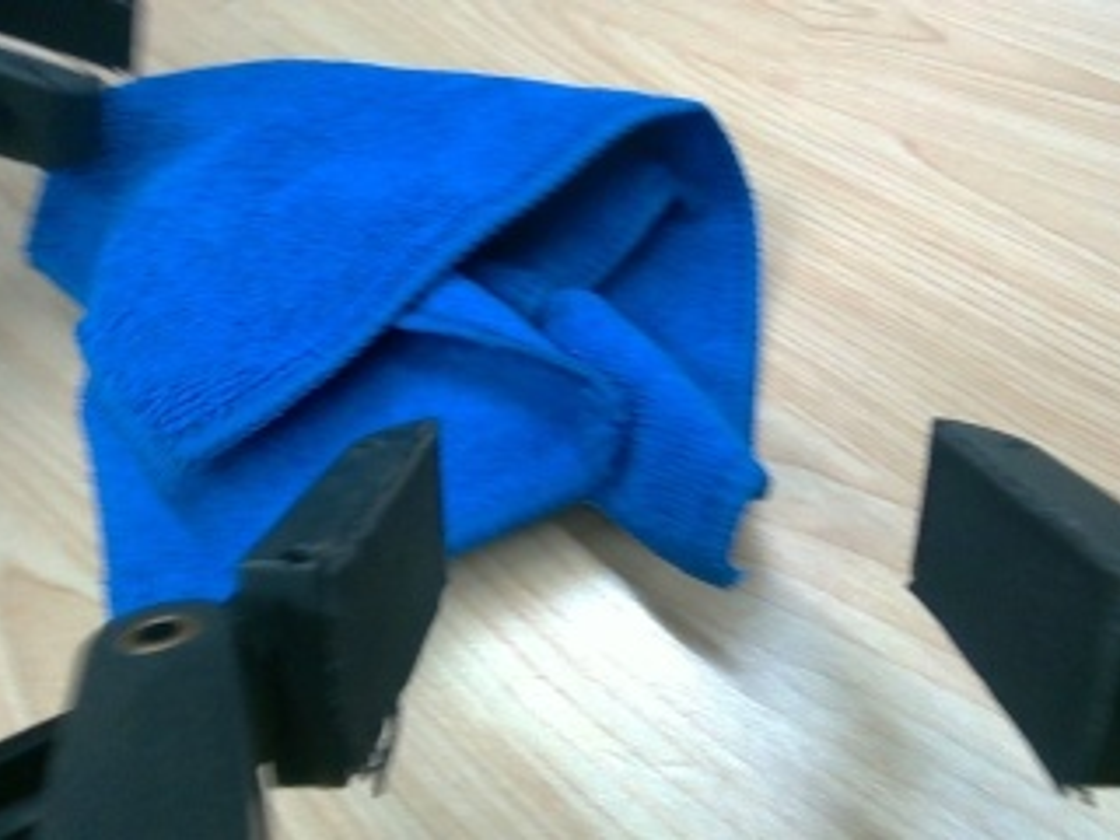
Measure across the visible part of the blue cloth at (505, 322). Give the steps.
Physical size ≈ 14.4 cm
Endpoints: (83, 344), (754, 310)
Apparent size = √((754 - 83)² + (344 - 310)²) = 672 px
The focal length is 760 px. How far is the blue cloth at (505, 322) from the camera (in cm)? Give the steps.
Depth = focal length · physical size / apparent size = 760 · 14.4 / 672 = 16.3 cm
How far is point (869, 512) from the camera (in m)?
0.15
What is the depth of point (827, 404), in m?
0.17
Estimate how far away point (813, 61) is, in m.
0.24
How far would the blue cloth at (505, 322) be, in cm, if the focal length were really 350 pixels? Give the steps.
Depth = focal length · physical size / apparent size = 350 · 14.4 / 672 = 7.5 cm
